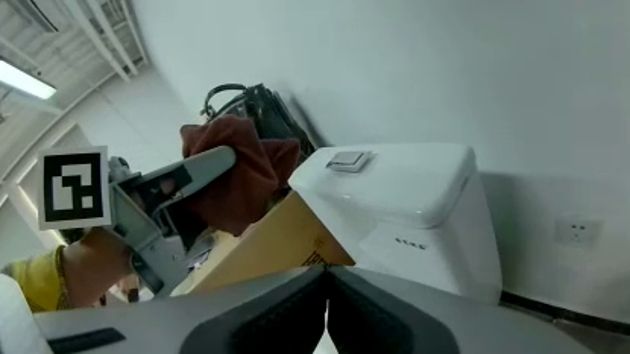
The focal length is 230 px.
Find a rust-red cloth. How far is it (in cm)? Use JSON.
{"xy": [236, 199], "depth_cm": 23.4}
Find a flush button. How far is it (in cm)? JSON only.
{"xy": [351, 161], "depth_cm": 35.0}
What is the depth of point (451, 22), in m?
0.260
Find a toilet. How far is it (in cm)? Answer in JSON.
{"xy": [409, 213], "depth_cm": 22.5}
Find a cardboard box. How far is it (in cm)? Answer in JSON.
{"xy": [290, 237], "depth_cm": 61.3}
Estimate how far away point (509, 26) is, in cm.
21.2
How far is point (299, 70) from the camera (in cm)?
57.1
